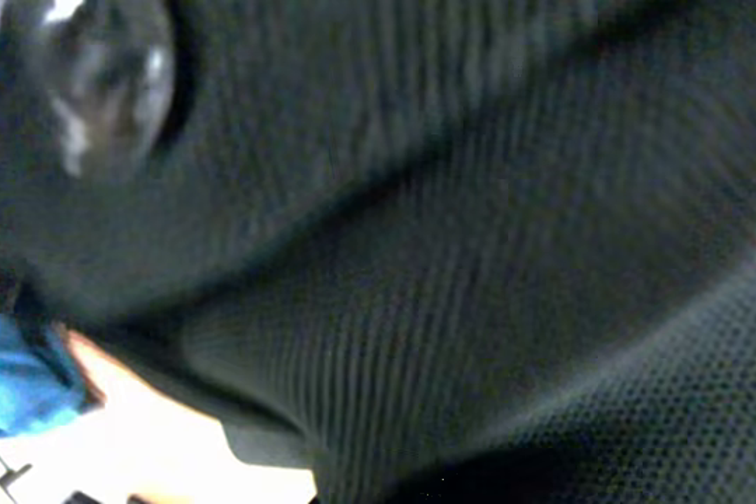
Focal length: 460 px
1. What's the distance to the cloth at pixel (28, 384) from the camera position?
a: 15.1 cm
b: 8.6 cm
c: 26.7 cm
c
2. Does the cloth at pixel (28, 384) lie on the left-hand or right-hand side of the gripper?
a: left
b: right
a
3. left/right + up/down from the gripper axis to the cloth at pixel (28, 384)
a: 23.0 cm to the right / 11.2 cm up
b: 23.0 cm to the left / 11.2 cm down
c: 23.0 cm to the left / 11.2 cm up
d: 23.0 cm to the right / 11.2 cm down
b
